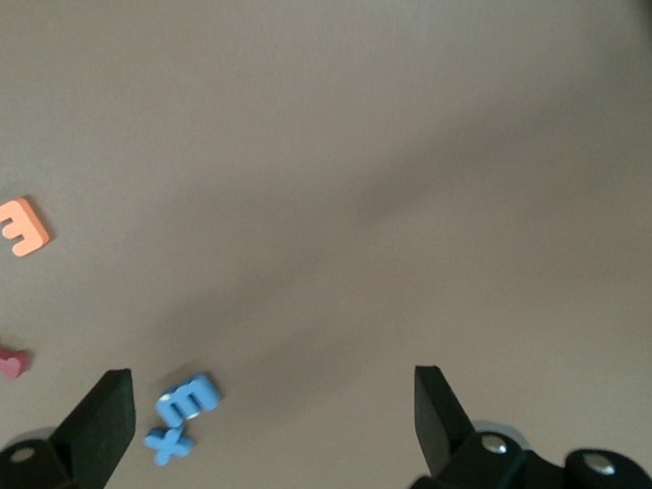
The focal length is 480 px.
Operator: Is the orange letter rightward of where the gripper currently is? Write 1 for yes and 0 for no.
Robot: 0
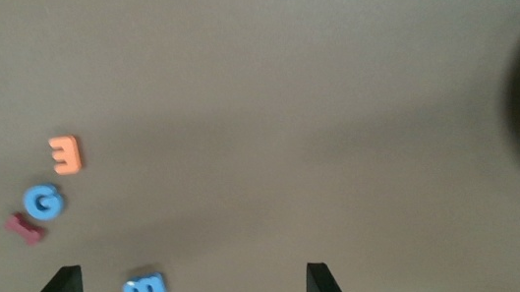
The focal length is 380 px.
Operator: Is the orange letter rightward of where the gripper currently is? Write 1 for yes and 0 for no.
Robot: 0
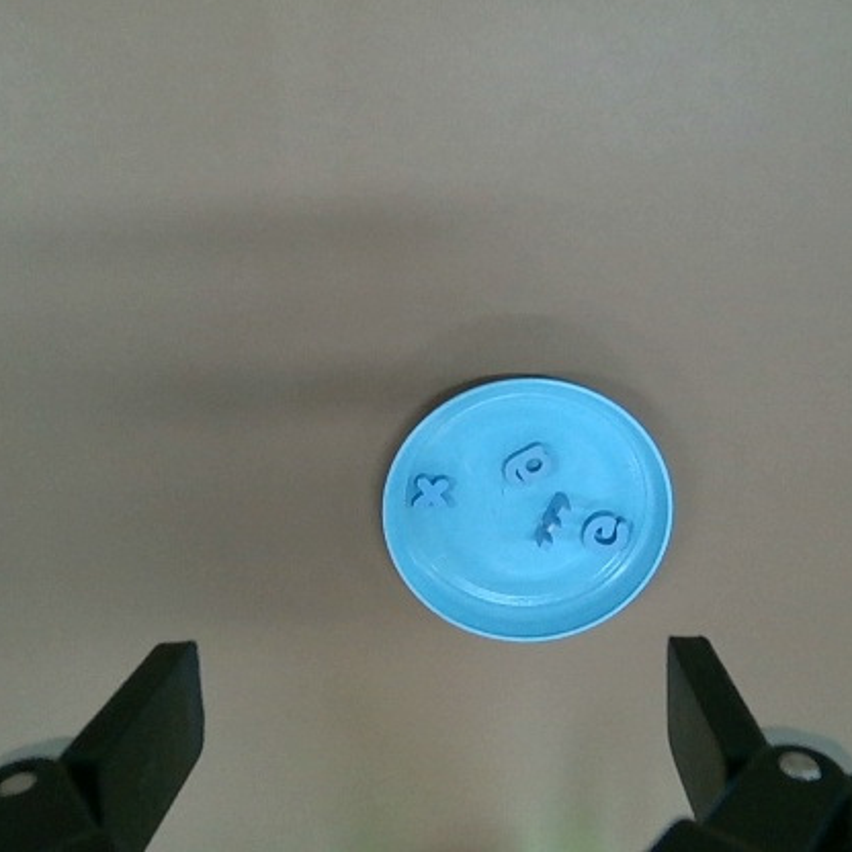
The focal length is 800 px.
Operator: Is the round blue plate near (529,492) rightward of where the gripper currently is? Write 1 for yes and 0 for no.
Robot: 1
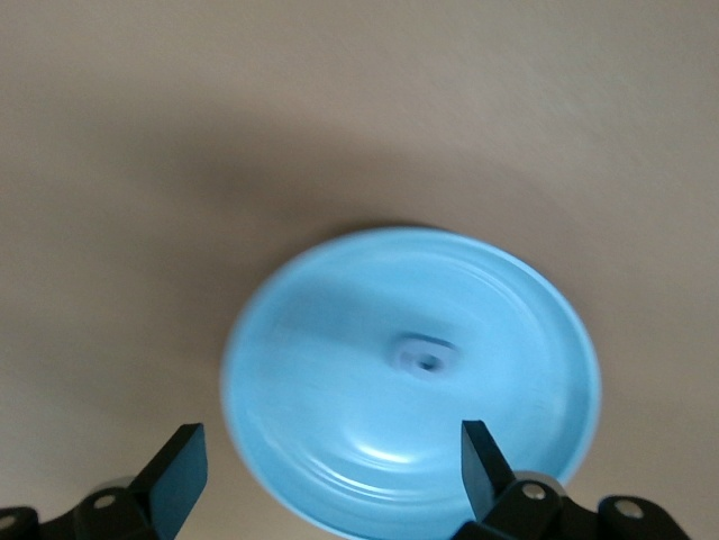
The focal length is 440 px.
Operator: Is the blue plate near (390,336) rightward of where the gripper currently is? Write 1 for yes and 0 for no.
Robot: 1
